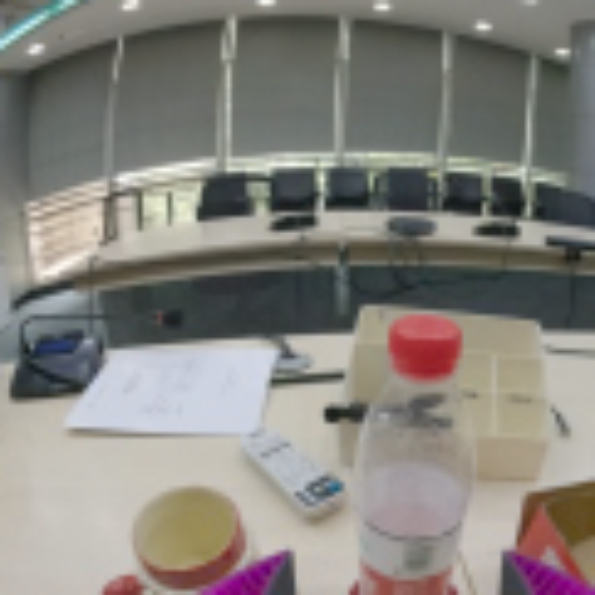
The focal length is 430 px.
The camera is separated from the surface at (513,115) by 483 cm.
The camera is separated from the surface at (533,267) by 165 cm.
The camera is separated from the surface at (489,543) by 30 cm.
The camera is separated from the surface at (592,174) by 336 cm.
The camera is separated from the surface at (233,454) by 46 cm.
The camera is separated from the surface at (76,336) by 73 cm.
